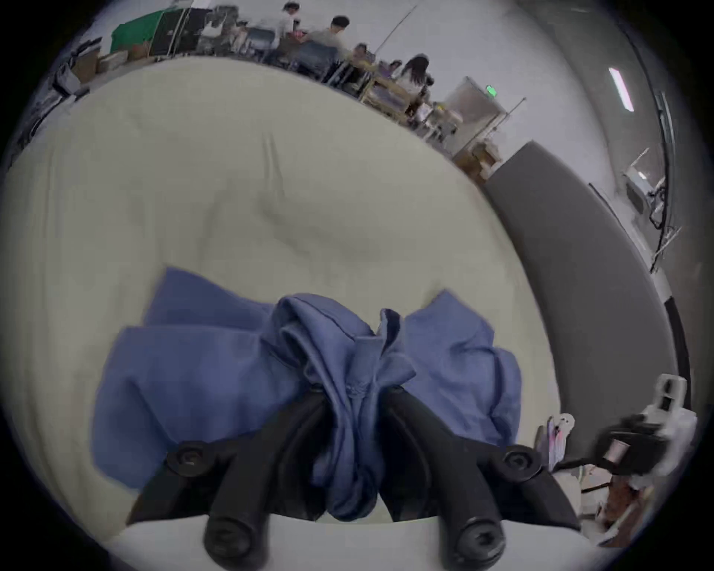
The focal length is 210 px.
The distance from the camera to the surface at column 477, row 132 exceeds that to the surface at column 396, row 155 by 369.3 cm.
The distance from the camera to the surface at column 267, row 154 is 24.7 cm.
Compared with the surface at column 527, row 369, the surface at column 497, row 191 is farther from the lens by 58.8 cm.
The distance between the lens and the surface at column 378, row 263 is 25.2 cm.
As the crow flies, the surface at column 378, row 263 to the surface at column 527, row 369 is 43.5 cm.
